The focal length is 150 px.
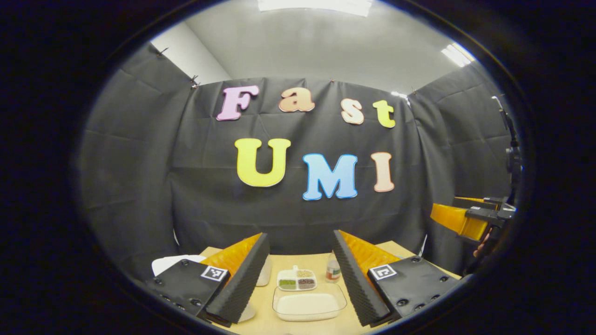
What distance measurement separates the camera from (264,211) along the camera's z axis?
85.3 cm

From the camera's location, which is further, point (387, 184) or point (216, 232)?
point (387, 184)

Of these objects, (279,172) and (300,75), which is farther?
(300,75)

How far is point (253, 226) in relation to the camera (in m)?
0.832

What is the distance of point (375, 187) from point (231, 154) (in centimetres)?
97.0

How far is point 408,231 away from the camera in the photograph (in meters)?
0.747

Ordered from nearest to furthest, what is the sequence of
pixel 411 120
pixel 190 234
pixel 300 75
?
pixel 190 234 → pixel 411 120 → pixel 300 75

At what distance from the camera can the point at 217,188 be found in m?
0.818

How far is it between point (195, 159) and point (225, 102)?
517 mm

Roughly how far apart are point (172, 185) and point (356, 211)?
1.279 meters

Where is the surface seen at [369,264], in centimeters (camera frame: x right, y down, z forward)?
(5.1, 7.7, 7.7)

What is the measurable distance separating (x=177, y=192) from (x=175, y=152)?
320 millimetres

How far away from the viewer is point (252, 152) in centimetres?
87.8

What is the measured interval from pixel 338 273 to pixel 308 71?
284.6 cm

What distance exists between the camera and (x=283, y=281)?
47.7 centimetres

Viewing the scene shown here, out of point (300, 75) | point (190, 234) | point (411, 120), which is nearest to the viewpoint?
point (190, 234)

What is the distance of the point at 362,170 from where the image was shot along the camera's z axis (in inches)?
36.16

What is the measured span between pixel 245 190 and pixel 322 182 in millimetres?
475

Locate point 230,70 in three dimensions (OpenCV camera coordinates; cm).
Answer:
(-124.3, -203.7, 187.8)

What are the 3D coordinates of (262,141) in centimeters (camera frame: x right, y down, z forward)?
(-23.1, -20.7, 90.6)

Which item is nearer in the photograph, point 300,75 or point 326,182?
point 326,182

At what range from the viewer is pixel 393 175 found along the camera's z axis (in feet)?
3.001

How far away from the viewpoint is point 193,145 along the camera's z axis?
817mm
